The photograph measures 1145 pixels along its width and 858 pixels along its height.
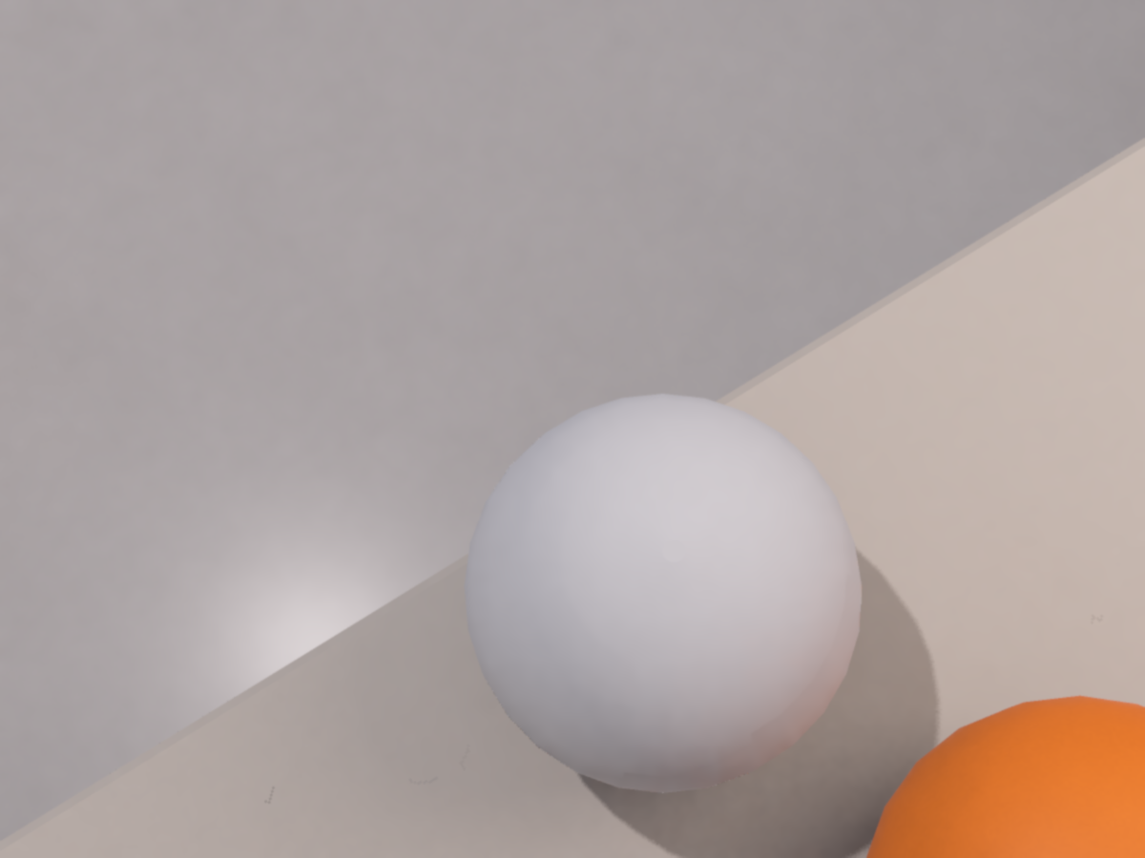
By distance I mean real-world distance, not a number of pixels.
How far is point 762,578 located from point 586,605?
0.027m

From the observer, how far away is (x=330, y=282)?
1.116 m

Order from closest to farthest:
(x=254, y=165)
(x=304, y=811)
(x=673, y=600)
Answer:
(x=673, y=600) < (x=304, y=811) < (x=254, y=165)

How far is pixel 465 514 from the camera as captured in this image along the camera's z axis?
1.065 metres

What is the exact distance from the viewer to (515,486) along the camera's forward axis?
0.238 m

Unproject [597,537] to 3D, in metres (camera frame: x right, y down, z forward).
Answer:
(0.004, 0.016, 0.222)

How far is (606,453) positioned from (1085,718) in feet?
0.278

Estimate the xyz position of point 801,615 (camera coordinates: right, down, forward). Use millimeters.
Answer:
(35, 28, 225)

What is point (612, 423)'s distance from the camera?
0.237 metres

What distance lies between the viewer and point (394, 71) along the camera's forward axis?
3.825ft

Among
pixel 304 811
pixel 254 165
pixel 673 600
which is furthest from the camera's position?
pixel 254 165

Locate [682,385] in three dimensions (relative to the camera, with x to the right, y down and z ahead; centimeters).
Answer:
(8.1, -3.2, 109.2)

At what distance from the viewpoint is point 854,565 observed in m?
0.239

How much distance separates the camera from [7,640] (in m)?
1.041

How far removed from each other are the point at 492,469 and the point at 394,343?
0.122m

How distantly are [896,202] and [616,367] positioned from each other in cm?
25.3

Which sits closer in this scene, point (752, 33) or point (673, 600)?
point (673, 600)

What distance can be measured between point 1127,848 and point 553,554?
92mm

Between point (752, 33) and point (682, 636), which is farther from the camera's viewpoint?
point (752, 33)

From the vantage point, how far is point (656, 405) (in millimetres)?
240

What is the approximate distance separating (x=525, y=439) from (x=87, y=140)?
419 mm

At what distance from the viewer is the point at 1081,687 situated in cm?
28.0

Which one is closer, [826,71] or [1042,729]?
[1042,729]
